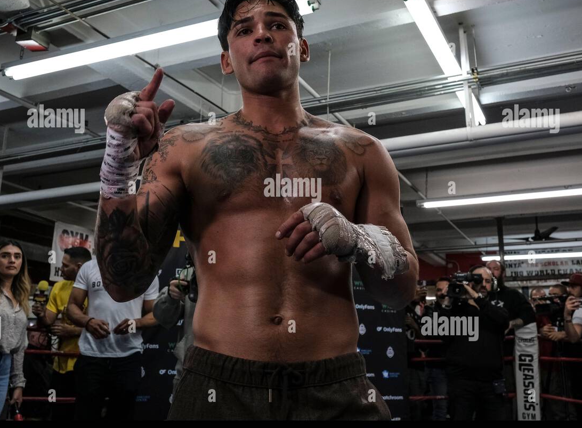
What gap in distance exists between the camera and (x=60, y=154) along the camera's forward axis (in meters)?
8.52

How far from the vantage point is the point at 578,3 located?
5598 mm

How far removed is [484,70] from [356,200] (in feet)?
16.3

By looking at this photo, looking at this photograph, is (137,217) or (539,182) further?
(539,182)

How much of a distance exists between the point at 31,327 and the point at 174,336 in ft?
5.39

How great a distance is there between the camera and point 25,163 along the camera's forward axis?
31.0ft

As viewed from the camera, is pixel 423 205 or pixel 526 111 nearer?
pixel 526 111

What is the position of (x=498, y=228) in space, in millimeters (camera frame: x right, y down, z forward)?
(4546, 328, 12261)

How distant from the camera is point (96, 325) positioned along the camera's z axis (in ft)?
12.1

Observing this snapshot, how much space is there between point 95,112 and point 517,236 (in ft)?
36.0

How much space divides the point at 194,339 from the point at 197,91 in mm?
5842

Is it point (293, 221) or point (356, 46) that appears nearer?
point (293, 221)

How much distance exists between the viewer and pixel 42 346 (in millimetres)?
5787

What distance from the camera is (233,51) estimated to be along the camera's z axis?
1.62 metres

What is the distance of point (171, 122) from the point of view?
758cm

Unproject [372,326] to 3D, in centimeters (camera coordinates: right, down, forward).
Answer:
(77, 106, 529)

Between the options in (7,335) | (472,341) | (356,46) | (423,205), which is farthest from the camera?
(423,205)

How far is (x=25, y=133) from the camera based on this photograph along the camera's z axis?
8.84 metres

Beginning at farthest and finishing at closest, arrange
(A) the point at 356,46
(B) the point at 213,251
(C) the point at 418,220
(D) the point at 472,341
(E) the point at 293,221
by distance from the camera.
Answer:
(C) the point at 418,220
(A) the point at 356,46
(D) the point at 472,341
(B) the point at 213,251
(E) the point at 293,221

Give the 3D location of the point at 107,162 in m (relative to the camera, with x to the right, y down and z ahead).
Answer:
(-0.39, -0.11, 1.20)

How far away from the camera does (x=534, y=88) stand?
6.86m

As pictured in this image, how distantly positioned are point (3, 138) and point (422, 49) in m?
6.30

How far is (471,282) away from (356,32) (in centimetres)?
255
